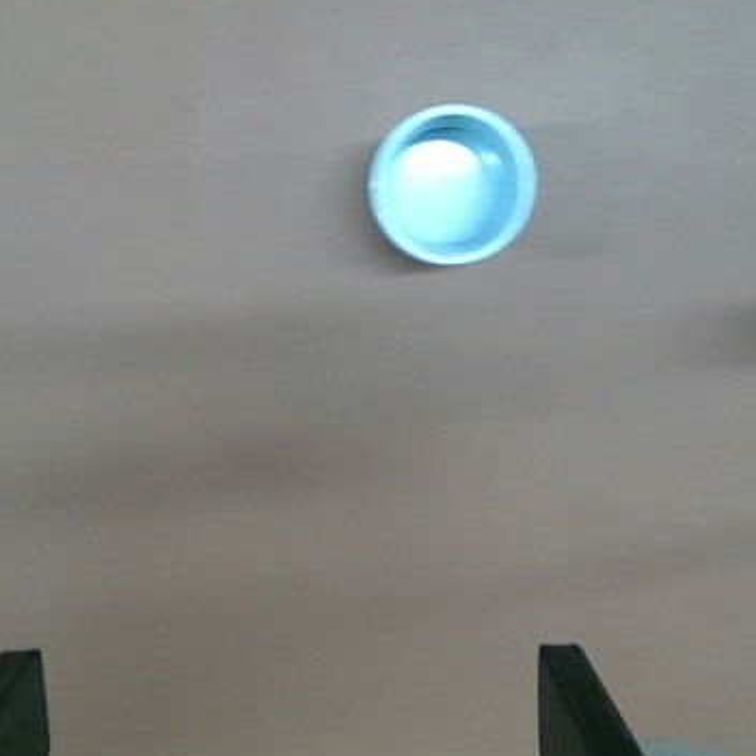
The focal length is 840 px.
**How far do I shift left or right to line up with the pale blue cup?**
0.084 metres right.

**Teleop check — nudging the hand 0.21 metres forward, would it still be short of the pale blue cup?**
Yes.

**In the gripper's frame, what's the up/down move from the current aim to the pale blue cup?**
0.127 metres up.

